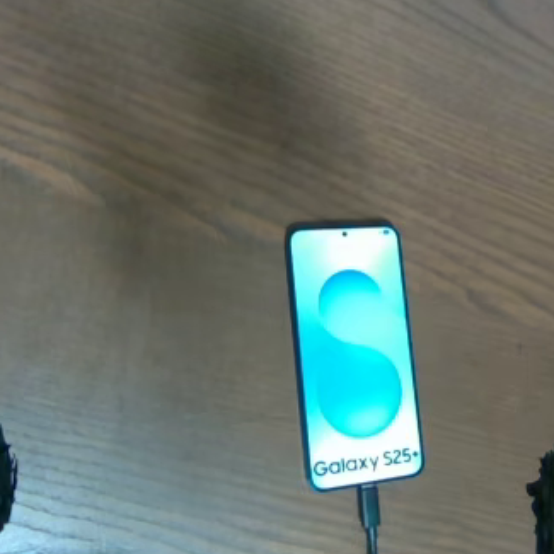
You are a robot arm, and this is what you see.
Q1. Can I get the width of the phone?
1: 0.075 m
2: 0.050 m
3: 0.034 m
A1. 1

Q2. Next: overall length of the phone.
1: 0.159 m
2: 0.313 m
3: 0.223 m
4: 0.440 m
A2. 1

